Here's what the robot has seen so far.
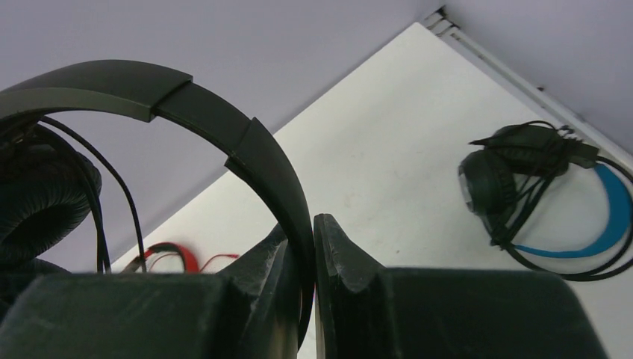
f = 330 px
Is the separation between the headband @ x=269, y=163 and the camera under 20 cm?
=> yes
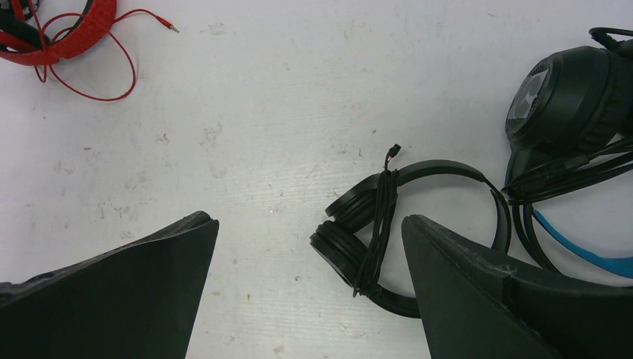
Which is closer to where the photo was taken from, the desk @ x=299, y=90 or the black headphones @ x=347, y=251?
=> black headphones
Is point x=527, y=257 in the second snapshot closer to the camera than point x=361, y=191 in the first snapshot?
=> yes
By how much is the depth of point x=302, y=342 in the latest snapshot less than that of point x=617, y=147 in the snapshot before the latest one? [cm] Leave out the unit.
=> 11.8
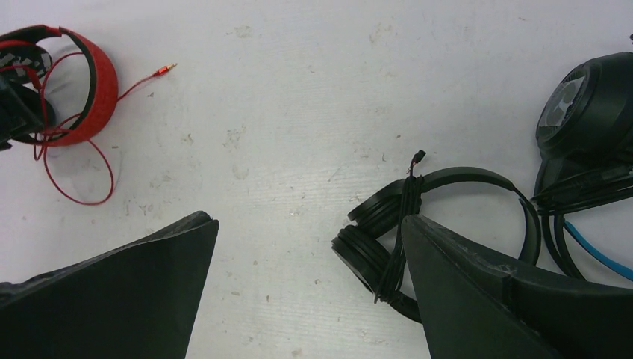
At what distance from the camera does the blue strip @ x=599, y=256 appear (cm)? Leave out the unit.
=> 26.0
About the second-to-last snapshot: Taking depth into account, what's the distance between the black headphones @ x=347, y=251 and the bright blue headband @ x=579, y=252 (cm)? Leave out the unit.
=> 19.3
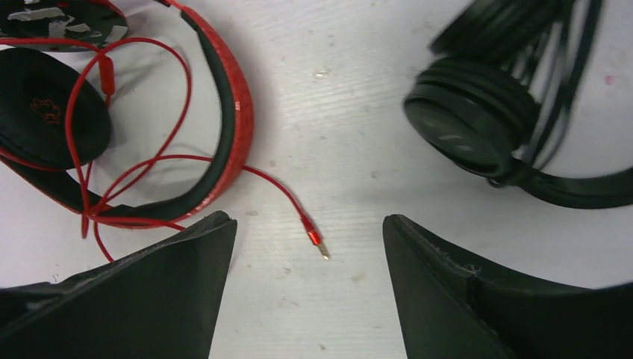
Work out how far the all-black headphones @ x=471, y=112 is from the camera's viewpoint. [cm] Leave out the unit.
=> 15.2
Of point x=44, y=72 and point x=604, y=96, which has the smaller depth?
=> point x=604, y=96
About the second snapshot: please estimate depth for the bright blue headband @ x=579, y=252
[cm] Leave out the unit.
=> 26.7
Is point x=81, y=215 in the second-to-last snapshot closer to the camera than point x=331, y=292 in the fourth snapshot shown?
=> no
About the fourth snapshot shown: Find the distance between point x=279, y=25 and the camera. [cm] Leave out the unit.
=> 23.1
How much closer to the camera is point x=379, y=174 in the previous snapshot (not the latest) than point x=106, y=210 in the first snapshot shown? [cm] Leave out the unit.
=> 31.0
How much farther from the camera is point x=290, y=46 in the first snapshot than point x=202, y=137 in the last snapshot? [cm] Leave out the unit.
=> 32.0
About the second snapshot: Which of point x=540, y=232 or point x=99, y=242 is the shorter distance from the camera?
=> point x=540, y=232
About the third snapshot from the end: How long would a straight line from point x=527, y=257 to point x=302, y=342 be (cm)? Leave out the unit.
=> 24.8
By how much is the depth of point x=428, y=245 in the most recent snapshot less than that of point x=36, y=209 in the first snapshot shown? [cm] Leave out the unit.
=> 2.2
